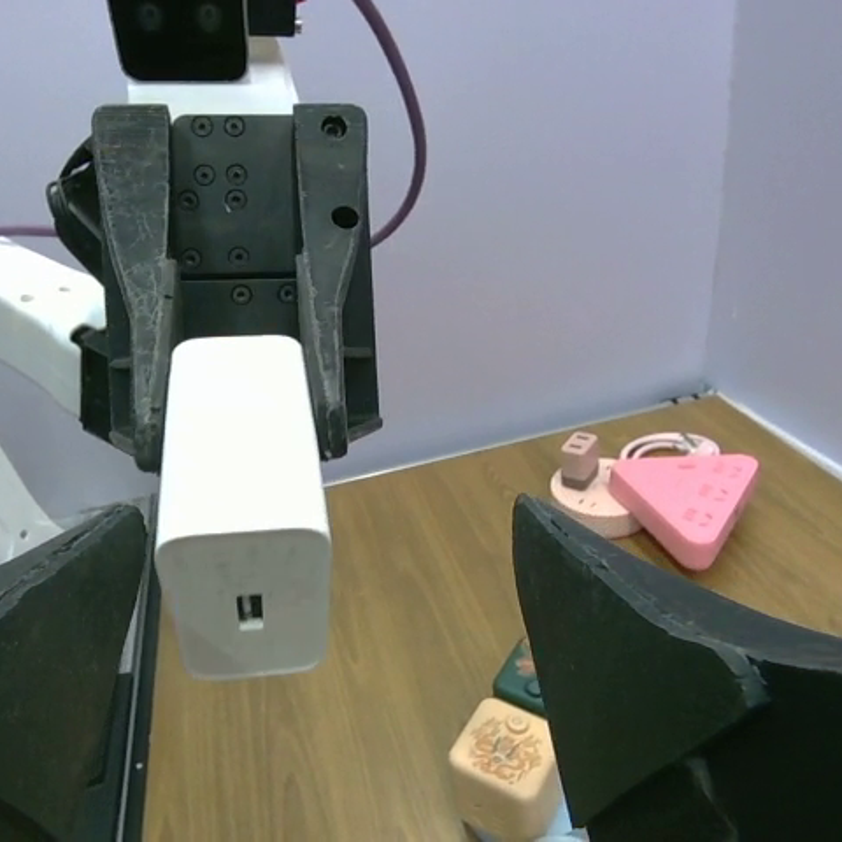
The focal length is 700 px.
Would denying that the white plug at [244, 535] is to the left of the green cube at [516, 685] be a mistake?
yes
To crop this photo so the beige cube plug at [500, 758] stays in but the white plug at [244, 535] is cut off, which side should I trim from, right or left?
left
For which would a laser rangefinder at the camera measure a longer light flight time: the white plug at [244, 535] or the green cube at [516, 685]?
the green cube
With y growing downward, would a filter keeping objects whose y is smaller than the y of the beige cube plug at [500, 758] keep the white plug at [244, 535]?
yes
